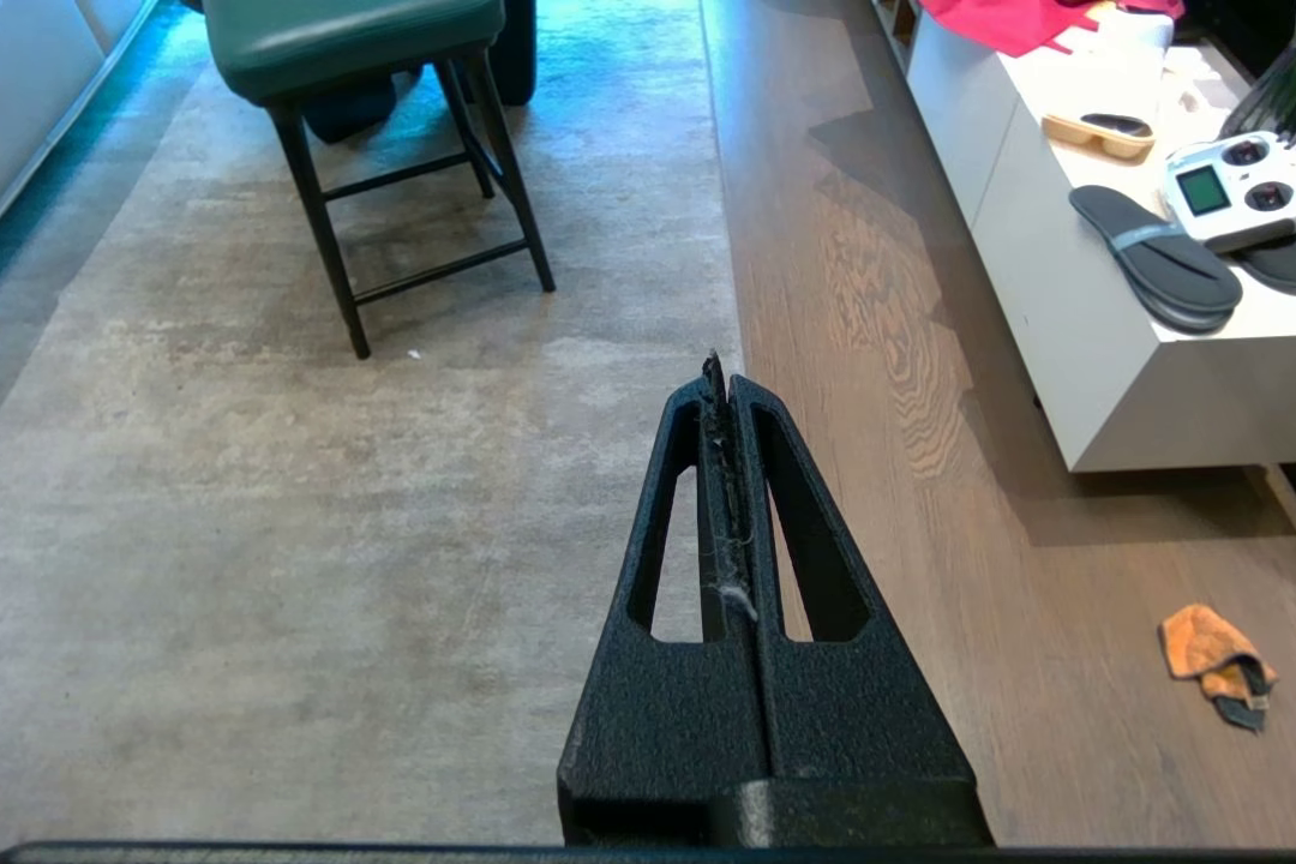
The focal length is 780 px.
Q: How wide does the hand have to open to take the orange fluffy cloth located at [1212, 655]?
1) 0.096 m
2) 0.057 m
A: 1
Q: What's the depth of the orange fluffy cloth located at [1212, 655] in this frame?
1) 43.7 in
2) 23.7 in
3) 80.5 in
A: 1
